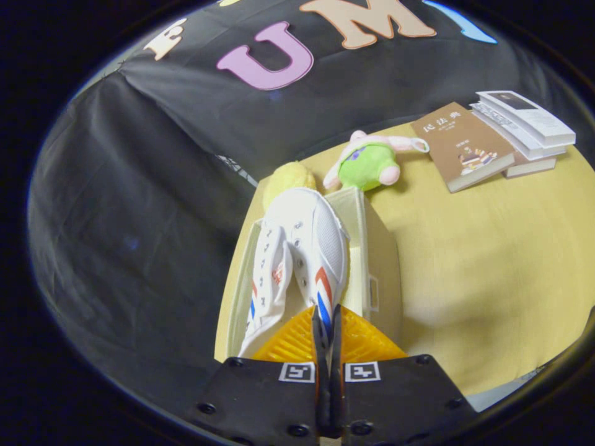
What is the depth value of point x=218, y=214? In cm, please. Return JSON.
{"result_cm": 80.8}
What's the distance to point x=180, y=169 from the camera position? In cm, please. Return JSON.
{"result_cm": 69.7}
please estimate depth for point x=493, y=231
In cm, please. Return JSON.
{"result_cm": 22.5}
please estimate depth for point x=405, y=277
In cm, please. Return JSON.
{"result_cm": 30.2}
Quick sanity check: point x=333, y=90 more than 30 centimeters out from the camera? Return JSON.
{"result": true}
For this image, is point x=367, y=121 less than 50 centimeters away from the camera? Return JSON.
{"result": false}
